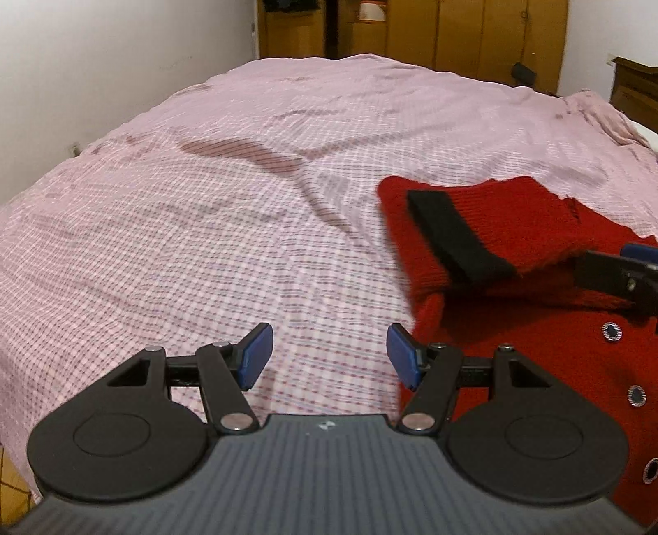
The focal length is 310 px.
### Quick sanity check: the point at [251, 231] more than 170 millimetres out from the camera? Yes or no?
Yes

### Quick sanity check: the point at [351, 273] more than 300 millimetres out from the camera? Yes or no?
No

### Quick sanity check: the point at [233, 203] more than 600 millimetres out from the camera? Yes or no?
No

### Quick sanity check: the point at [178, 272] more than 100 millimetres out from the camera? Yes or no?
Yes

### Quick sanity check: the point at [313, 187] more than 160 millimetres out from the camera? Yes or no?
Yes

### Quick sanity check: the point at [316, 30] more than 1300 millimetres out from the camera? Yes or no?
Yes

